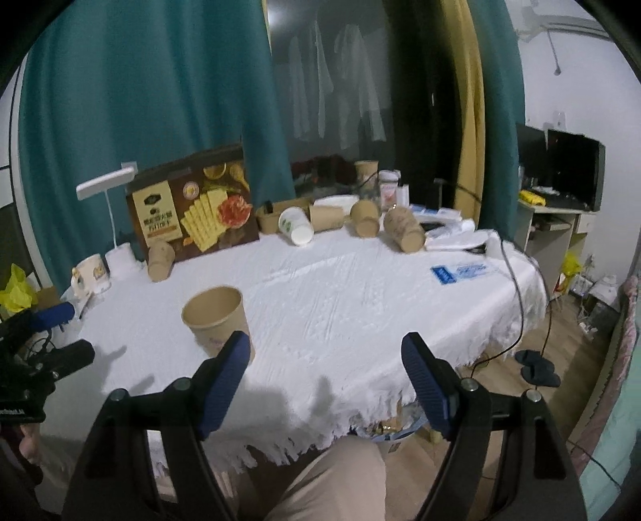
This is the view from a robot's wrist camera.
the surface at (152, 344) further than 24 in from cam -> no
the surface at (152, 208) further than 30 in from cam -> no
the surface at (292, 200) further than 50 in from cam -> no
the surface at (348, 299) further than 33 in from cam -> no
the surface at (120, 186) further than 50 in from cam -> no
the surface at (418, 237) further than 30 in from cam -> no
